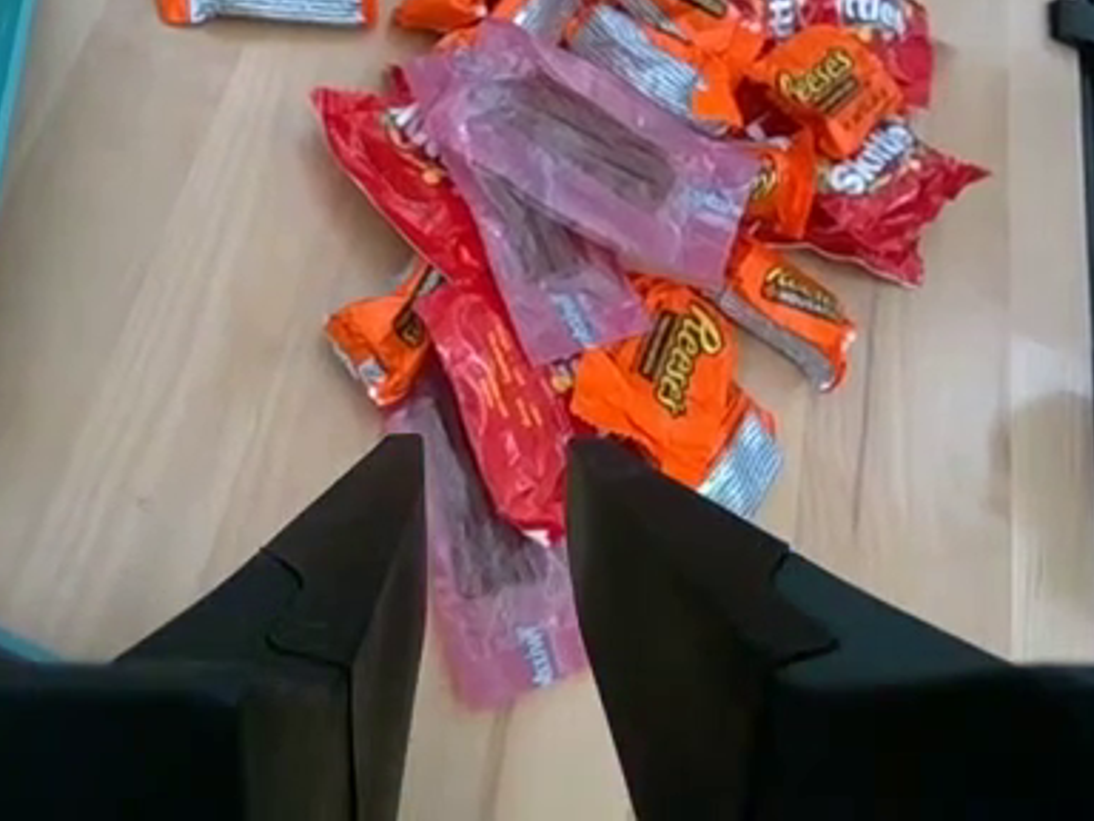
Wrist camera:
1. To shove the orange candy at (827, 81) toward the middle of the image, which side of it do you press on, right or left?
Right
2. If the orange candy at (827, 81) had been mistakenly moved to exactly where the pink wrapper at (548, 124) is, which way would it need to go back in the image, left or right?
Right
